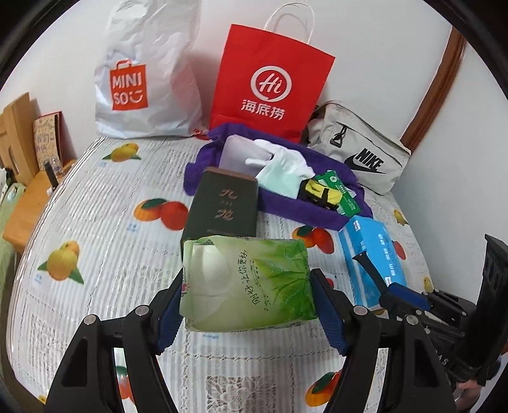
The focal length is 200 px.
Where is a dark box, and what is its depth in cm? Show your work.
Position in the image: (222, 206)
Opposite edges: (189, 208), (256, 227)
Size in pixels = √((256 - 189)² + (227 - 208)²) = 70 px
Actual size ≈ 7.8 cm
Depth = focal length × actual size / size in pixels = 200 × 7.8 / 70 = 22.3 cm
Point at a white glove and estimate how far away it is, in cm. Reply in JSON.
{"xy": [283, 162], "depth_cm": 33.9}
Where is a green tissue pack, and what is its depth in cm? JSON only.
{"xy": [251, 283], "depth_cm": 9.8}
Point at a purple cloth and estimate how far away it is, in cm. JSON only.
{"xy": [286, 203], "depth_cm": 30.6}
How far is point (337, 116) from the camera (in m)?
0.423
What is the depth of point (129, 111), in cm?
27.5
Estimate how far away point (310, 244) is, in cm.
30.9
